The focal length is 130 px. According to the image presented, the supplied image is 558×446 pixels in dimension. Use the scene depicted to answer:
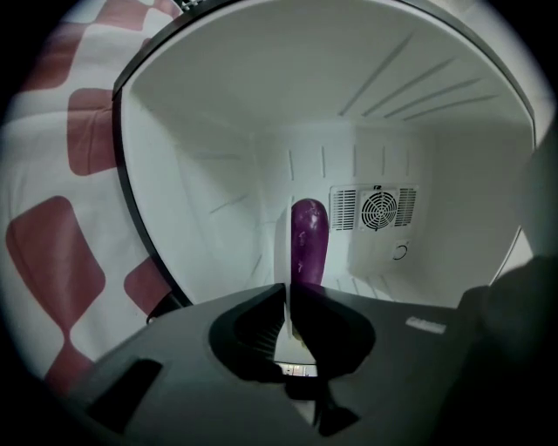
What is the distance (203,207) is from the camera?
0.12m

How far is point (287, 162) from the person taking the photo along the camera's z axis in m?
0.23

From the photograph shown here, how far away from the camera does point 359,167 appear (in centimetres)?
21.6

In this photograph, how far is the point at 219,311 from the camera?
0.07m

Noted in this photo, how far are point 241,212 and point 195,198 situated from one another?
3.65 inches

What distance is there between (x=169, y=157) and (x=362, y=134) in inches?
11.01

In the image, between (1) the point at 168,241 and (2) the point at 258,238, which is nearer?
(1) the point at 168,241

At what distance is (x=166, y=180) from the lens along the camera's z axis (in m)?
0.08

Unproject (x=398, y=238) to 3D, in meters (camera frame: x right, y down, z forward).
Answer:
(0.287, 0.039, 0.256)

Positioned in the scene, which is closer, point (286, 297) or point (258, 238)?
point (286, 297)

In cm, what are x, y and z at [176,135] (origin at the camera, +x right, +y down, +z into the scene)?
(-8.9, -7.4, 8.2)

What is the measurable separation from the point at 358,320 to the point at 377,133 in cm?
28.4

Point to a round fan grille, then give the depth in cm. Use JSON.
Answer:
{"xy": [380, 209], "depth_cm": 24.0}

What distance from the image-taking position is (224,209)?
0.16m

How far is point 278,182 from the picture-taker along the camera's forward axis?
0.25m

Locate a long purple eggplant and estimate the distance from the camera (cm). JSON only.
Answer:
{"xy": [309, 240], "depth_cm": 11.2}

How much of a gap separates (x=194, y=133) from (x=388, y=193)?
33.0cm

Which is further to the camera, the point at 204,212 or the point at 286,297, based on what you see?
the point at 204,212

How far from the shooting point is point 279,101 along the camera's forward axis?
14.5 cm
